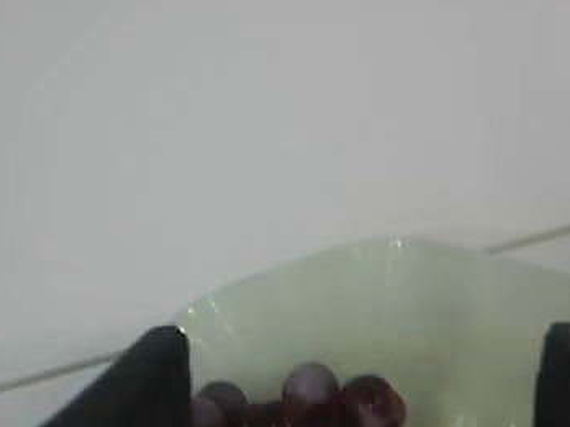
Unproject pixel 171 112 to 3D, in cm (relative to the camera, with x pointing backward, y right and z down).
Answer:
(-43.2, -6.0, -5.4)

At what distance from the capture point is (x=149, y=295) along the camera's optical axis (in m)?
0.364

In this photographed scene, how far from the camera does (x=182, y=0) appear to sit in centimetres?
49.0

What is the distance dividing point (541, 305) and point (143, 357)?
197mm

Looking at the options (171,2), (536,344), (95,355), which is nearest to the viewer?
(536,344)

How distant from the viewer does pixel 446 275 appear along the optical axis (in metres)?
0.284

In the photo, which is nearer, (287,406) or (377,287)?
(287,406)

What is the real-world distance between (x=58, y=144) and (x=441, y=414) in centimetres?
25.1

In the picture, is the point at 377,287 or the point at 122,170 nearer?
the point at 377,287

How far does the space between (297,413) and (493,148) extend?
18.2 centimetres

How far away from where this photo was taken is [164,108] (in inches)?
17.12

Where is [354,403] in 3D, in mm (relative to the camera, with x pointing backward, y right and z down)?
(-253, 22, 59)

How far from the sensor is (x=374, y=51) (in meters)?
0.430

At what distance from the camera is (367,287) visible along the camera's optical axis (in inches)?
11.46

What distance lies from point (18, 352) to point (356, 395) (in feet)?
0.566

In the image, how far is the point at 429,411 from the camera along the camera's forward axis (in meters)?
0.291

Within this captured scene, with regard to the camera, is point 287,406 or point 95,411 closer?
point 95,411

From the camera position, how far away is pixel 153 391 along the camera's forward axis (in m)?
0.101

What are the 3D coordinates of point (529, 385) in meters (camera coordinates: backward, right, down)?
(-0.279, 0.085, 0.060)

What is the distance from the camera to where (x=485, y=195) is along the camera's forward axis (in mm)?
359

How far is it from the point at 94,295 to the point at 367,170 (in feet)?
0.448

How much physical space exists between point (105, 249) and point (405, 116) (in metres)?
0.157

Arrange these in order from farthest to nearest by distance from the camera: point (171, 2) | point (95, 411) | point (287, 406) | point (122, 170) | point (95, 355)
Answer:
point (171, 2), point (122, 170), point (95, 355), point (287, 406), point (95, 411)
